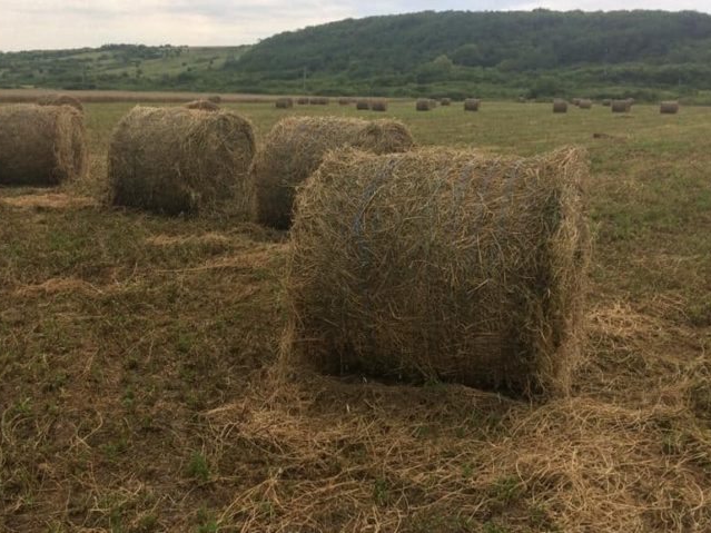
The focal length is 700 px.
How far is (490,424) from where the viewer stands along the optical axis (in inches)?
191

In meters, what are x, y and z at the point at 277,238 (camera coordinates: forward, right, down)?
(10.11, -1.14, -0.41)

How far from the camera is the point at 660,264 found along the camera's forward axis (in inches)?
338

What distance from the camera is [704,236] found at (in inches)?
389

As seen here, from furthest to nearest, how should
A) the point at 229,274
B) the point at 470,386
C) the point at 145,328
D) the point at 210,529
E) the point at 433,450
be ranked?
the point at 229,274
the point at 145,328
the point at 470,386
the point at 433,450
the point at 210,529

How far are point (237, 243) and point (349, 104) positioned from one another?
41.3 meters

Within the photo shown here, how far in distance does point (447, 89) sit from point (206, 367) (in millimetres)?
74576

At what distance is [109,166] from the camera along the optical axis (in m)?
11.6

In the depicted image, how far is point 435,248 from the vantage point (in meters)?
5.00

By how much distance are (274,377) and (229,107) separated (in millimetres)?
38123

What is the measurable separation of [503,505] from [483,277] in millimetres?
1567

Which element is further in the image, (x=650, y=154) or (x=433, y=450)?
(x=650, y=154)

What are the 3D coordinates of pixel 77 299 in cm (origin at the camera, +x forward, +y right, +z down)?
(718, -293, 35)

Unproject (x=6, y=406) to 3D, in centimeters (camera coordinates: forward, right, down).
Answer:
(493, -255, 102)

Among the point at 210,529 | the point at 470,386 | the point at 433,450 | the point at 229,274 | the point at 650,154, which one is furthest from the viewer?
the point at 650,154

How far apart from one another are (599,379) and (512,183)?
5.85 feet

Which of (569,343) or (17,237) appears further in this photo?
(17,237)

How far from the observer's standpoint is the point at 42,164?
44.5 ft

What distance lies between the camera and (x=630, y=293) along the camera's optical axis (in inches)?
300

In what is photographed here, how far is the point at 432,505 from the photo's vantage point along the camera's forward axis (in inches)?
157

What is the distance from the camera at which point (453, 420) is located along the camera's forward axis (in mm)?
4884

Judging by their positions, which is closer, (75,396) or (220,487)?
(220,487)

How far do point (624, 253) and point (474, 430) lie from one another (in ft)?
17.3
